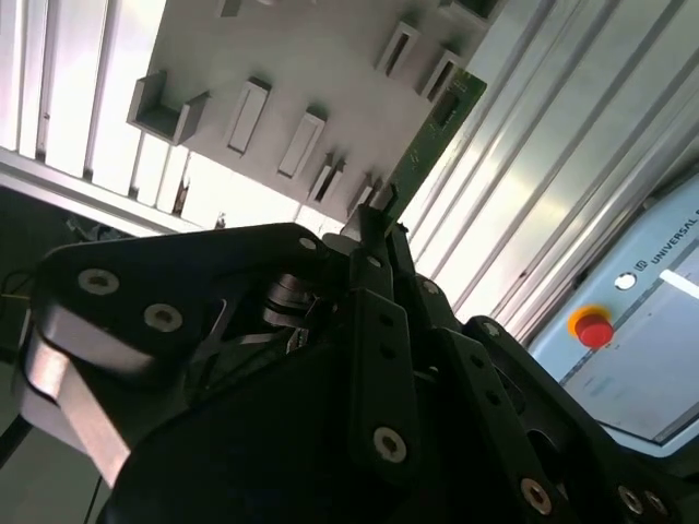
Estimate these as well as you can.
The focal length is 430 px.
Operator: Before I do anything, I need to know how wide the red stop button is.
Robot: 2.8 centimetres
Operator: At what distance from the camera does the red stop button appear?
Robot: 37.2 centimetres
